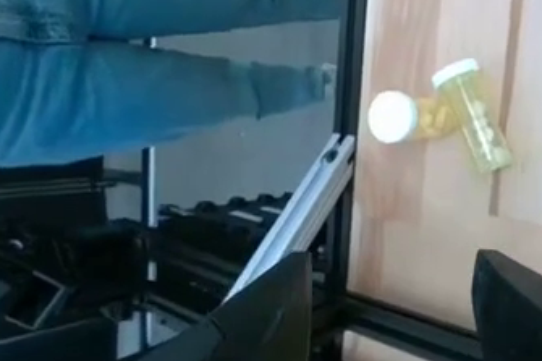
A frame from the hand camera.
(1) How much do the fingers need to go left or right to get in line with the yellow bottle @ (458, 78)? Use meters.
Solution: 0.053 m right
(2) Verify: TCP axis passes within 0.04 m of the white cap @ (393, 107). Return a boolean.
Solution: True
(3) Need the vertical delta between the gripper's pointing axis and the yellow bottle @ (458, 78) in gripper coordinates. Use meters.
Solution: 0.009 m up
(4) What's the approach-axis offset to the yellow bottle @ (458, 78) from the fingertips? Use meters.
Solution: 0.197 m
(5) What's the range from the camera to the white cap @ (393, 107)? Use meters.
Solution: 0.272 m
